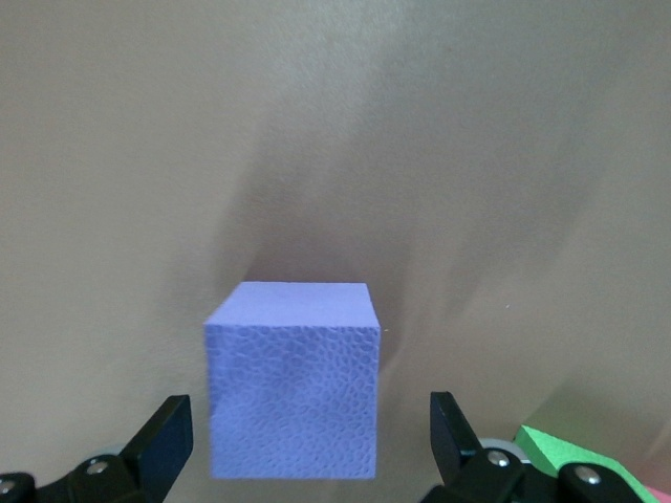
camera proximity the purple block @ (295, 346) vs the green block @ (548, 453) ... the purple block
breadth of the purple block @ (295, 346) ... 5.8 cm
